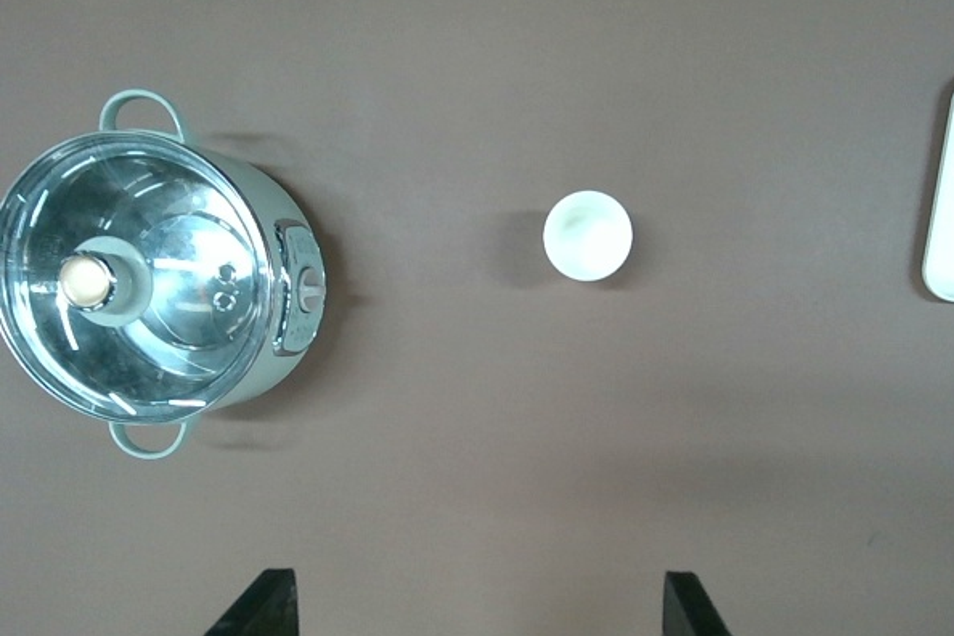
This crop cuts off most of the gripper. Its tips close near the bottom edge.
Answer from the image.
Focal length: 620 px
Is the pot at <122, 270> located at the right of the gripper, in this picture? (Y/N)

N

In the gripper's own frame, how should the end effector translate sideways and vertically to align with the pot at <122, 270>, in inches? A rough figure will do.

left 11 and up 4

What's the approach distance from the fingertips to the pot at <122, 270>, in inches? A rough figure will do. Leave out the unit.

12

